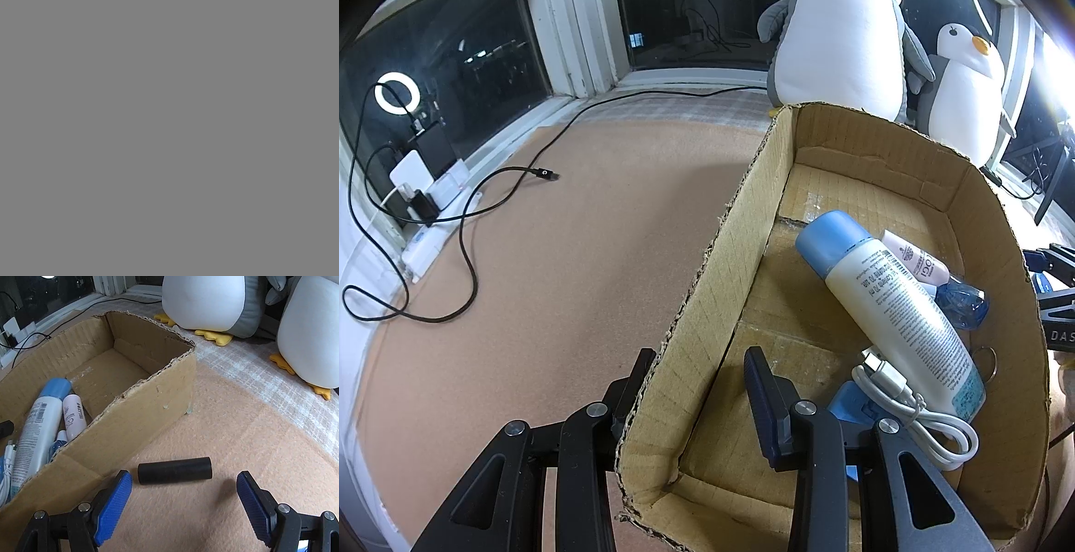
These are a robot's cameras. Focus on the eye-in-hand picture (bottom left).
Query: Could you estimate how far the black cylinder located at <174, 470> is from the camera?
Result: 4.4 inches
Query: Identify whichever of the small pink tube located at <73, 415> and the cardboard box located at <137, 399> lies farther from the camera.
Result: The small pink tube
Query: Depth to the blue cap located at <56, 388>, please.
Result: 5.9 inches
